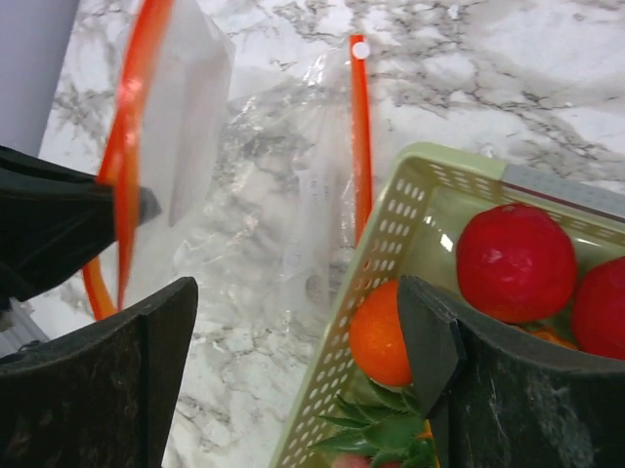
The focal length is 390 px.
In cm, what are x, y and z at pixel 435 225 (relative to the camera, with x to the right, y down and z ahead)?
(9.8, -0.8, 31.3)

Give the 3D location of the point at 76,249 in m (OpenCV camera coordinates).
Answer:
(-0.131, 0.007, 0.210)

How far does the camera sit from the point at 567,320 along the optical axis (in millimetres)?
257

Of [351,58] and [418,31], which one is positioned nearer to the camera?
[418,31]

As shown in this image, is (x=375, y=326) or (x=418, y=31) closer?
(x=375, y=326)

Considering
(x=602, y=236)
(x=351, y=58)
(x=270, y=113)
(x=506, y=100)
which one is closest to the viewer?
(x=602, y=236)

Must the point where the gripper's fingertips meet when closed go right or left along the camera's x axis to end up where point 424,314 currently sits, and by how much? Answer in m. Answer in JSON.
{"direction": "right", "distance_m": 0.039}

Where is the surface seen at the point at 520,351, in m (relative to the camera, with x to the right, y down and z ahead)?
(0.040, 0.023, 0.074)

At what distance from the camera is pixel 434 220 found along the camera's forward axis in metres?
0.313

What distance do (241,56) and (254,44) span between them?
20mm

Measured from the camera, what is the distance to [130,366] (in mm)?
93

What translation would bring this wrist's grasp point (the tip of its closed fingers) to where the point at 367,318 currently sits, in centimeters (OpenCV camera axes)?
(4.3, 3.8, 11.1)

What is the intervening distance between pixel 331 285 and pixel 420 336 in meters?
0.239

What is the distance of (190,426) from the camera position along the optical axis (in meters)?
0.436

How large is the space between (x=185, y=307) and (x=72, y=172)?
0.410 feet

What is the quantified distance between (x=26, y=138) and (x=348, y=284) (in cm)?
67.0

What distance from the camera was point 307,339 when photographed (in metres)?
0.367

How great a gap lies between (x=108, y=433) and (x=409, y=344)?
9.1 centimetres

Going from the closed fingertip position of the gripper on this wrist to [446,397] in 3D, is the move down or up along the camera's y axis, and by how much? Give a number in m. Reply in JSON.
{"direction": "down", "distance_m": 0.023}

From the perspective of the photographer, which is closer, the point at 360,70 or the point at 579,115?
the point at 579,115

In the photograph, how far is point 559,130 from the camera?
0.896 feet

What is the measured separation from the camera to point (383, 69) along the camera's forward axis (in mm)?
342

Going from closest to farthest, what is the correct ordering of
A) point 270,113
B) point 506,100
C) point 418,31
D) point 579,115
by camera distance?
point 579,115, point 506,100, point 418,31, point 270,113

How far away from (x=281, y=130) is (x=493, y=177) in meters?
0.234

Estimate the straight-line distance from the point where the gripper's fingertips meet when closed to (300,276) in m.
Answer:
0.226

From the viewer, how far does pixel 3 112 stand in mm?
607

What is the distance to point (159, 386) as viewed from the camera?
11.0 centimetres
